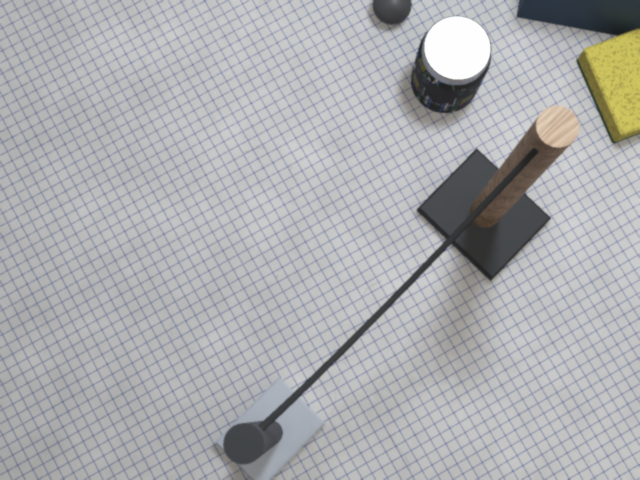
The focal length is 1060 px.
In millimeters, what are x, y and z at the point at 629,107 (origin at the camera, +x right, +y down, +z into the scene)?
(304, -130, 1037)

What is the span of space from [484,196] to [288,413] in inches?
10.88

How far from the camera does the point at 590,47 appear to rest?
1047 mm

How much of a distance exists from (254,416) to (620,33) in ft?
1.749

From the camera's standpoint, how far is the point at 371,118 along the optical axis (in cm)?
106.9

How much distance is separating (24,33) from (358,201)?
38.3 centimetres

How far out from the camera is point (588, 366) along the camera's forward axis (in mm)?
1029

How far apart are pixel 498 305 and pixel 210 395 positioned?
29.5cm

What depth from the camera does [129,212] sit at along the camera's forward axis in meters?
1.052

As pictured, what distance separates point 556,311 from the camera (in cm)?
103.8

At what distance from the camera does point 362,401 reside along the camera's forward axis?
1.023 m

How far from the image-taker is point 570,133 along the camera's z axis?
72.6 centimetres

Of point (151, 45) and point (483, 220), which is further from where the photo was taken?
point (151, 45)

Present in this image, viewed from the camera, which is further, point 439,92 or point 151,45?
point 151,45

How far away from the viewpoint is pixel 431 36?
38.43 inches

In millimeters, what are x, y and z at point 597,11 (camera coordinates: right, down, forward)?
(272, -224, 1036)
